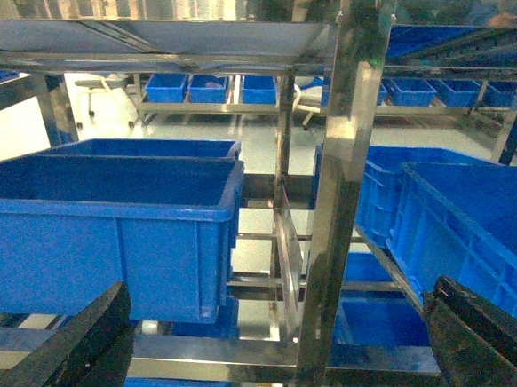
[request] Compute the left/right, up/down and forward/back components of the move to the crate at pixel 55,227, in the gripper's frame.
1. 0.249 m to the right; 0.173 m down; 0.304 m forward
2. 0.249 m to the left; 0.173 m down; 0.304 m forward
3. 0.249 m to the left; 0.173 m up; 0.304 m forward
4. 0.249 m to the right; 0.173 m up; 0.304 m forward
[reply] 2
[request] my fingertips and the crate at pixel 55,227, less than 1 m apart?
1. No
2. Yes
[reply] 2
